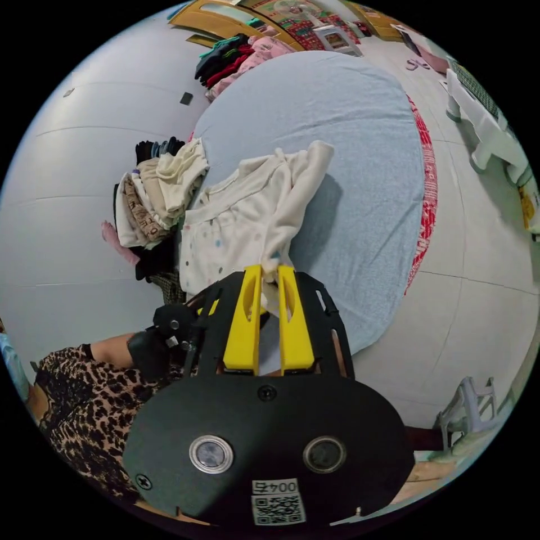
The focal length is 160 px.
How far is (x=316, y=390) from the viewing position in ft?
0.148

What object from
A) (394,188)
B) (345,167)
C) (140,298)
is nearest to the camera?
(394,188)

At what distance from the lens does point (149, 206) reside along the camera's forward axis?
0.547m

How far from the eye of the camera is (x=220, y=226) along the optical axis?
373mm

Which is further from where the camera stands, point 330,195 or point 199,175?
point 199,175

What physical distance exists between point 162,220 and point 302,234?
2.084 feet

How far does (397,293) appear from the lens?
16.4cm

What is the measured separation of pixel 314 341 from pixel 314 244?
196 millimetres

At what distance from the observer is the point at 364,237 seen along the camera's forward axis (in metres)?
0.189

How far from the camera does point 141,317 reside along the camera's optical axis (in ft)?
3.121

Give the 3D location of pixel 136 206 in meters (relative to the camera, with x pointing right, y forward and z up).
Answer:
(-0.585, 0.491, 0.300)

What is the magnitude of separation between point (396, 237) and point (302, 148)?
0.752ft

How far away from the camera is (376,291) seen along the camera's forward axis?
0.183m

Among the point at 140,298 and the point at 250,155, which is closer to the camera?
the point at 250,155

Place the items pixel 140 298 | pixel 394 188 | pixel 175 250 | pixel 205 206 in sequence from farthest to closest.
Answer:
pixel 140 298 > pixel 175 250 > pixel 205 206 > pixel 394 188

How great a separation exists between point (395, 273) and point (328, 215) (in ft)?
0.422

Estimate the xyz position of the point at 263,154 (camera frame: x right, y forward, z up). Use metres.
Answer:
(-0.017, 0.302, 0.279)

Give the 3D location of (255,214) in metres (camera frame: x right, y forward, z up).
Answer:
(-0.030, 0.295, 0.120)

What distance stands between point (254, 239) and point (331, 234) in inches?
5.74

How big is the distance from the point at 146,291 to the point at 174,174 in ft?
2.927

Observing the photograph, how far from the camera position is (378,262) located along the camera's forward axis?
0.589 ft

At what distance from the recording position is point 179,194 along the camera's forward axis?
0.547m

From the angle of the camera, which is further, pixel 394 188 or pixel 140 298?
pixel 140 298
